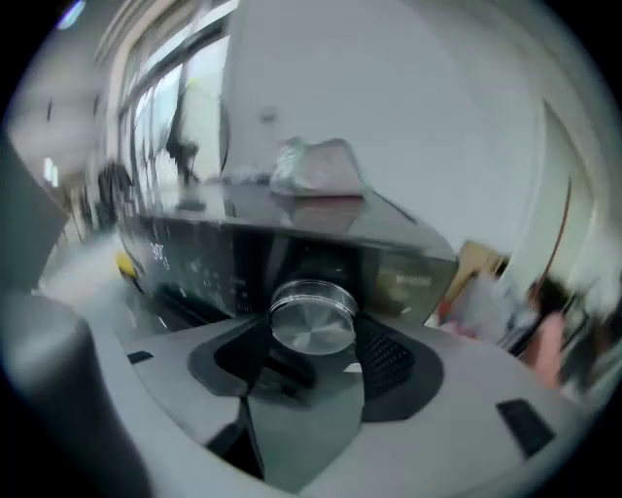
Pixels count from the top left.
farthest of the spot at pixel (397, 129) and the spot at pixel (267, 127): the spot at pixel (267, 127)
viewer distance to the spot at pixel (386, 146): 28.9 inches
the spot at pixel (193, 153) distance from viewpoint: 28.9 inches
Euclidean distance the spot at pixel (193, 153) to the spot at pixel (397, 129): 51.9 inches
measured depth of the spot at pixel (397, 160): 29.9 inches
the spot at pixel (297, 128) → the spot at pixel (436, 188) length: 39.1 inches
